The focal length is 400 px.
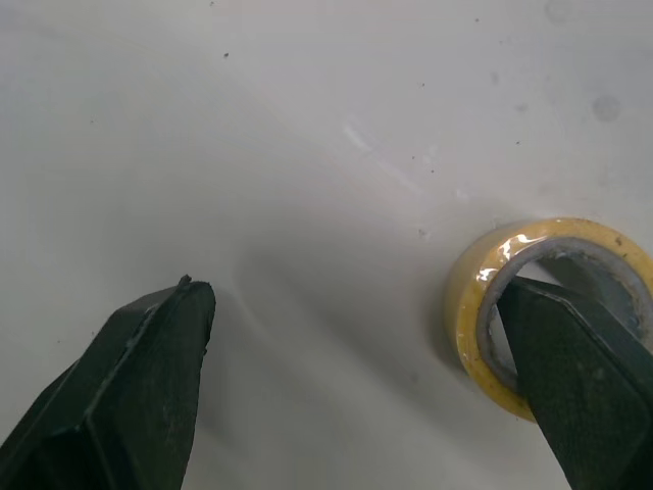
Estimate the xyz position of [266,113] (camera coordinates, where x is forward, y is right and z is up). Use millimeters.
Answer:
(104, -15, 35)

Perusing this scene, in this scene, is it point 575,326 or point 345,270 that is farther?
point 345,270

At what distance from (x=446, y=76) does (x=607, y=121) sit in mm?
43

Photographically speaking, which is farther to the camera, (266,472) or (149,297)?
(266,472)

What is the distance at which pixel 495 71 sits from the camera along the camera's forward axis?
0.102 meters

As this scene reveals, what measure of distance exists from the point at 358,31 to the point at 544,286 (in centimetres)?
7.7

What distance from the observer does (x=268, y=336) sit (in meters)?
0.104

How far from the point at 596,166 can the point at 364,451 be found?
0.307 ft

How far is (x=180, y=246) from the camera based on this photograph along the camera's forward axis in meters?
0.106

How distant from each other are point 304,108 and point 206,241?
0.141 ft

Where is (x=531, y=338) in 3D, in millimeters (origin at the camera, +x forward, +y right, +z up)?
(81, 42, -18)

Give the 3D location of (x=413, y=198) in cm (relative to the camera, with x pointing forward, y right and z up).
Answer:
(10.2, 2.3, 1.3)

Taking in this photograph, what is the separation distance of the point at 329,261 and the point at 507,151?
2.12 inches

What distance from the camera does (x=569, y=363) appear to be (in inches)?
2.70

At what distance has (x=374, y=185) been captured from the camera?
0.337ft

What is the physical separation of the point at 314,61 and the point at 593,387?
9.4 centimetres

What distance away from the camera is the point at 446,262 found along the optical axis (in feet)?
0.332

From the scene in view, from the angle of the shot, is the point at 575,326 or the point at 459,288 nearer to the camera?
the point at 575,326

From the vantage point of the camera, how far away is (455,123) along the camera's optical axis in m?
0.102

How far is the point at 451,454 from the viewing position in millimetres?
99

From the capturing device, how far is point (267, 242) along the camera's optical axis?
104 millimetres
